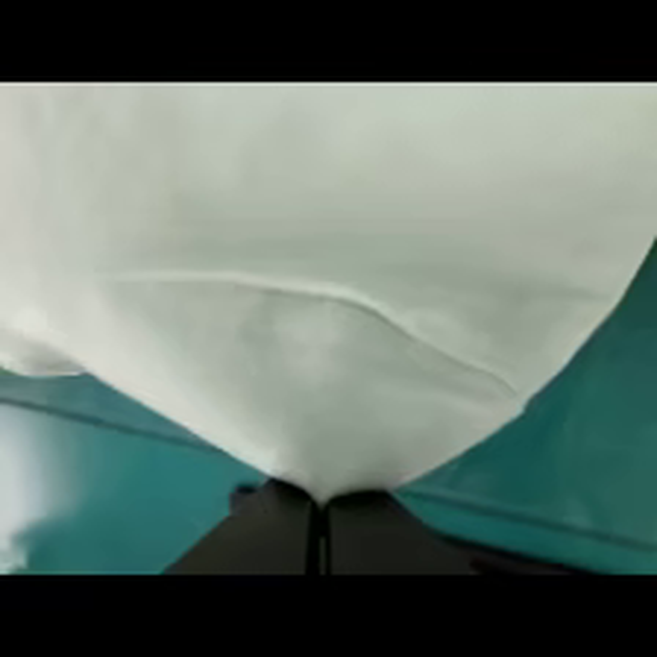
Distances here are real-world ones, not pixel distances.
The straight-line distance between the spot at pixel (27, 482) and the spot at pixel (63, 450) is 4.7 cm.
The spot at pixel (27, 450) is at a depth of 42.3 cm.
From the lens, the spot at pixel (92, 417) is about 39.0 cm away.
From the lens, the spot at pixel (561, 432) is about 29.4 cm away.
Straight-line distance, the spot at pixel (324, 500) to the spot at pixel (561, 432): 18.4 cm.
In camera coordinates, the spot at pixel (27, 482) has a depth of 43.8 cm.
